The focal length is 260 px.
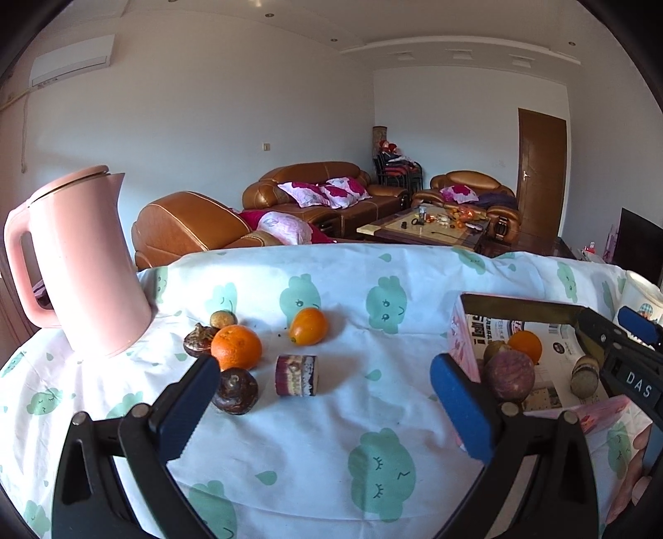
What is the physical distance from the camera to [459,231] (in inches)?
63.72

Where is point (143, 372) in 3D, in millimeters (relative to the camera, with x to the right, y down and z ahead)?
(-183, 89, 197)

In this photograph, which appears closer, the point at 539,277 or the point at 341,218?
the point at 539,277

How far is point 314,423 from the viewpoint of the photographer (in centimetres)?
16.6

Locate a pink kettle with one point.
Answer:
(79,265)

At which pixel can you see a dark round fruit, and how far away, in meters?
(235, 391), 0.170 meters

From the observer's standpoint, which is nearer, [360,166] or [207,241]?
[207,241]

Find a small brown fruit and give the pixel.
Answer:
(223, 319)

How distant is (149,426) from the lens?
0.054m

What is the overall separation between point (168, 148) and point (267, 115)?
3.949 ft

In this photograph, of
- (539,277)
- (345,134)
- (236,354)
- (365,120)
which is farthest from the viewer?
(365,120)

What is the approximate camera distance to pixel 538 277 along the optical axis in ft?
0.796

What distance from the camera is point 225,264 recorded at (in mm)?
295

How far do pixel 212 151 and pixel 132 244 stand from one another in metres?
1.128

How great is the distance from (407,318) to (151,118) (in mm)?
2403

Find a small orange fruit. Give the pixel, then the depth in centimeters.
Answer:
(309, 326), 23.6 centimeters

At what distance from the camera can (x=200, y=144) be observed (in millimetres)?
1892

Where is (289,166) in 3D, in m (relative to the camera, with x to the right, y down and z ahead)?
(-0.388, -1.307, 2.615)

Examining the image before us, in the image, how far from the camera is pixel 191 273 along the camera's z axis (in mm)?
294

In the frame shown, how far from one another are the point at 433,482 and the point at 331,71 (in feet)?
13.823

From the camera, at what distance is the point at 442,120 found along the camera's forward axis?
3230 mm
